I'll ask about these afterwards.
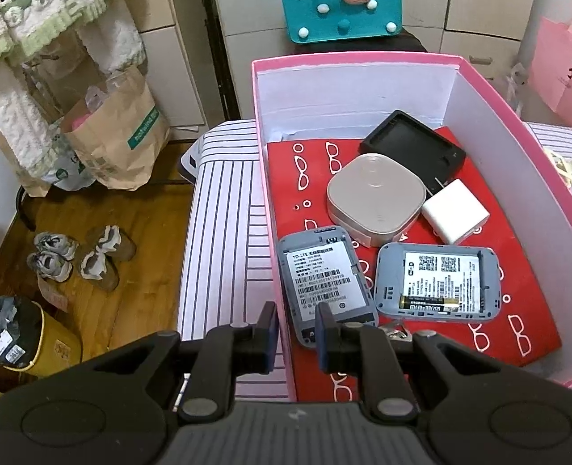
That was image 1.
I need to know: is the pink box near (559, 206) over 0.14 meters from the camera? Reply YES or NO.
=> YES
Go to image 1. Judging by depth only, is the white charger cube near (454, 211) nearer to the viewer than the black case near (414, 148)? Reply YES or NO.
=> YES
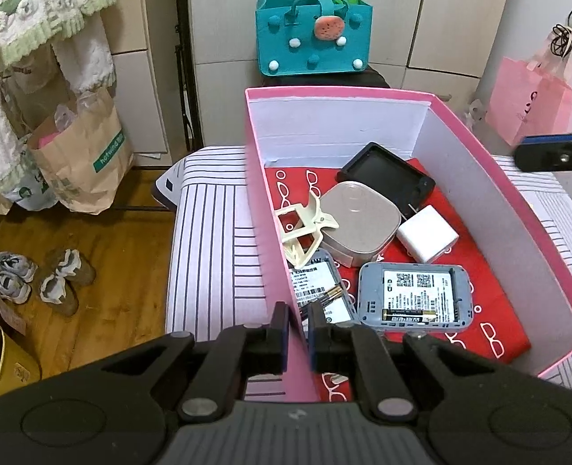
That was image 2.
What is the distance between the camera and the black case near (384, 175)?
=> 0.340 meters
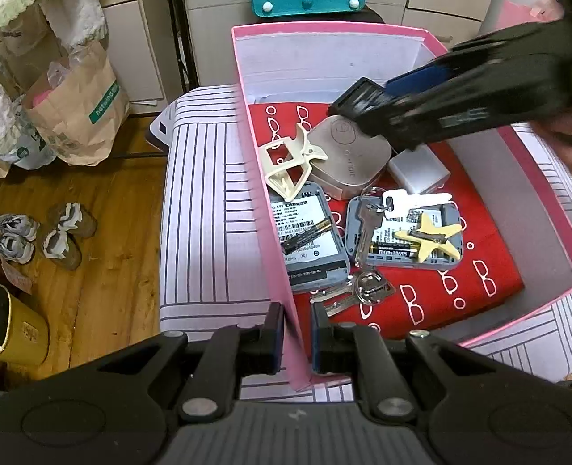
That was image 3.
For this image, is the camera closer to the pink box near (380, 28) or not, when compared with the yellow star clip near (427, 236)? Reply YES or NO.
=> NO
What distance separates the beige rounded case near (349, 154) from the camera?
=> 0.288 meters
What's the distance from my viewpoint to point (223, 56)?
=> 1.004 meters
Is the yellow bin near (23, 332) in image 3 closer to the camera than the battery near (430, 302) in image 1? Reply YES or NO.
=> NO
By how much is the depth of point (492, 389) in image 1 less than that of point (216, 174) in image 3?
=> 0.254 meters
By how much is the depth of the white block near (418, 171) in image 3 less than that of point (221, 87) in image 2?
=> 0.733 meters
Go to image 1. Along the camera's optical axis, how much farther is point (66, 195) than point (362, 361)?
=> 1.231 meters
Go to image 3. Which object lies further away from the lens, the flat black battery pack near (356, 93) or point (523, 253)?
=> The flat black battery pack near (356, 93)
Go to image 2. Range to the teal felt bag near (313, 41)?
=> 0.759 meters
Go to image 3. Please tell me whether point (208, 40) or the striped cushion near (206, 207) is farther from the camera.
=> Point (208, 40)
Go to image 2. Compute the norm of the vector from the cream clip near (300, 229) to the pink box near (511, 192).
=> 0.185 meters
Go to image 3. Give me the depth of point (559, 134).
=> 0.140 meters
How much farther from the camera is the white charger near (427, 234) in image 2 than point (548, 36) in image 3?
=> 0.162 meters
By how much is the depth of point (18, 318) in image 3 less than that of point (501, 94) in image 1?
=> 0.317 meters
